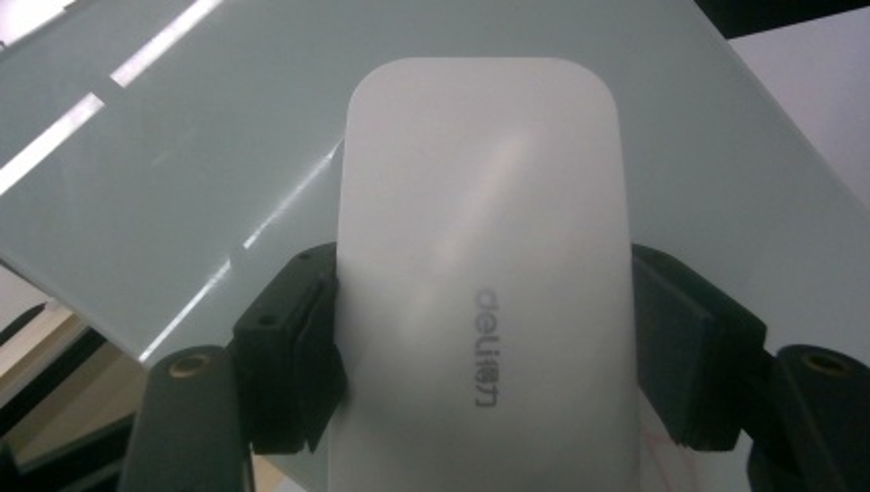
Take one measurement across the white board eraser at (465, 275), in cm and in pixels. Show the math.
Physical size ≈ 5.8 cm
Edges: (339, 275), (628, 275)
Size in pixels = 628 - 339 = 289 px
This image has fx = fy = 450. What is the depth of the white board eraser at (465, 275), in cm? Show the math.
Depth = focal length * physical size / size in pixels = 450 * 5.8 / 289 = 9.0 cm
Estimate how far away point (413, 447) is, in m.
0.083
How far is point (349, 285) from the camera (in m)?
0.089
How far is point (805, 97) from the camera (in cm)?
34.6
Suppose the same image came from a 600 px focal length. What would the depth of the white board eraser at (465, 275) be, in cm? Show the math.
Depth = focal length * physical size / size in pixels = 600 * 5.8 / 289 = 12.0 cm
